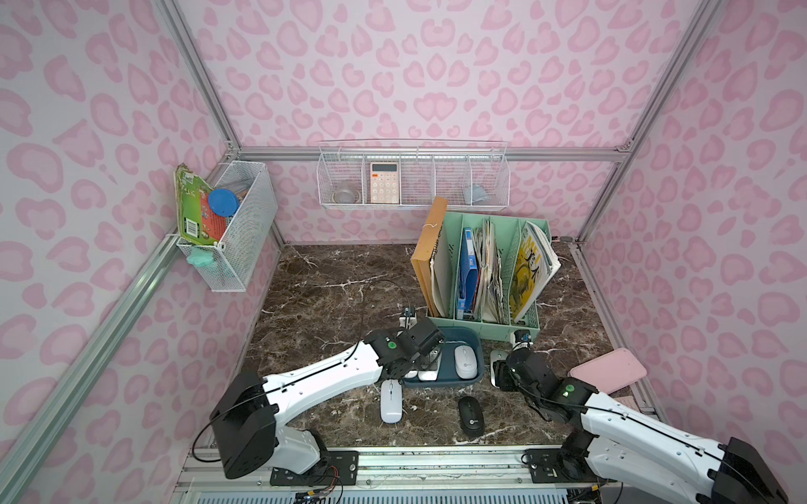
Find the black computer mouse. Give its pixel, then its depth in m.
(471, 419), 0.794 m
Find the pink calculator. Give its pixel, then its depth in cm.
(384, 182), 95.9 cm
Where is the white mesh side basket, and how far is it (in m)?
(229, 264), 0.737 m
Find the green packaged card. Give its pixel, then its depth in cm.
(198, 223), 70.5 cm
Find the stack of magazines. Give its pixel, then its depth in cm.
(492, 305), 86.6 cm
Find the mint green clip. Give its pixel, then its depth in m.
(199, 257), 0.642 m
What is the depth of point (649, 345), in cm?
93.6
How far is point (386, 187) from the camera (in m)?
0.963
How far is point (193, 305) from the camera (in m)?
0.795
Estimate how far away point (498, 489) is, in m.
0.720
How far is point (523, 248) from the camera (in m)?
0.935
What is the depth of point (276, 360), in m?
0.929
